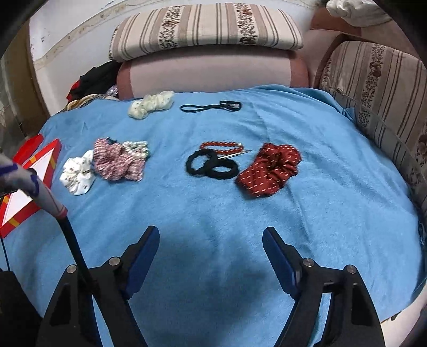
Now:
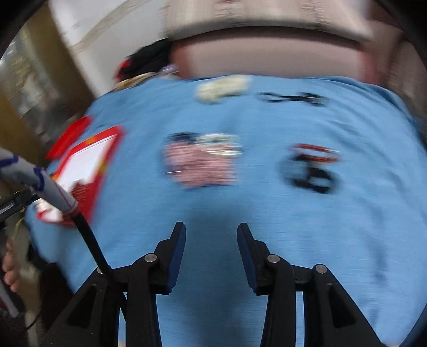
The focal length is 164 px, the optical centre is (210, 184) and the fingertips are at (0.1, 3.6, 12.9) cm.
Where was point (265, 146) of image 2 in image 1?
[172, 147]
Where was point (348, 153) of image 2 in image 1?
[254, 143]
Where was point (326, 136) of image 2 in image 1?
[233, 133]
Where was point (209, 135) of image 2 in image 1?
[125, 143]
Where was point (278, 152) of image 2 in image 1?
[182, 150]
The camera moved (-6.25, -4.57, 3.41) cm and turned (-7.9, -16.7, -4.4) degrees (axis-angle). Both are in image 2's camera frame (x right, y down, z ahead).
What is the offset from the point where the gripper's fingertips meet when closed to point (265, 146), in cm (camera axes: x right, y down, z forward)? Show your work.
Match in image 1: (172, 147)
Lens distortion: too large to triangulate
Depth by eye ≈ 23.7 cm
Right of the camera ≈ 8.4 cm
Down from the camera ≈ -5.8 cm
Offset = (right, down, depth) − fingertips = (8.4, -5.8, 23.7) − (0.1, 3.6, 12.9) = (8.3, -9.4, 10.8) cm
Between the fingers? no
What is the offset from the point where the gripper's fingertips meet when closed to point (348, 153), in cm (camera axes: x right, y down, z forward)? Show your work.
Match in image 1: (254, 143)
Lens distortion: too large to triangulate
Depth by eye ≈ 19.0 cm
Right of the camera ≈ 22.0 cm
Down from the camera ≈ -4.9 cm
Offset = (right, down, depth) − fingertips = (22.0, -4.9, 19.0) − (0.1, 3.6, 12.9) = (21.9, -8.5, 6.1) cm
Between the fingers? no
